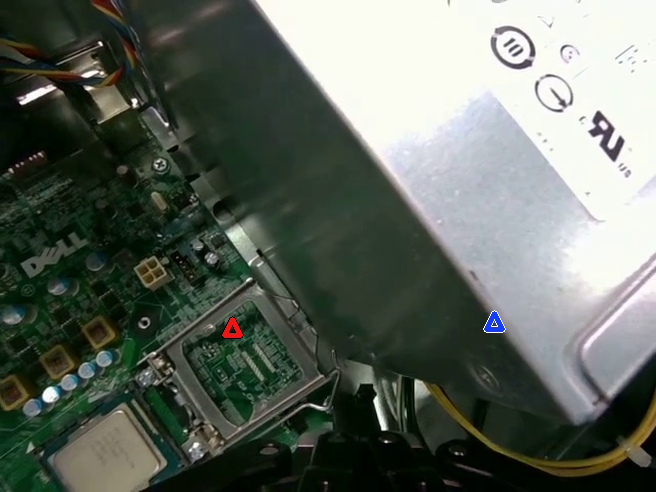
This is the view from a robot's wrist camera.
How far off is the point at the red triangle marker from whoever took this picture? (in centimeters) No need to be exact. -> 18 cm
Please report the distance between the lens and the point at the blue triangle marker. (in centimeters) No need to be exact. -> 5 cm
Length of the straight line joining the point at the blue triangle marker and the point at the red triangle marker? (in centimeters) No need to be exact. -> 15 cm
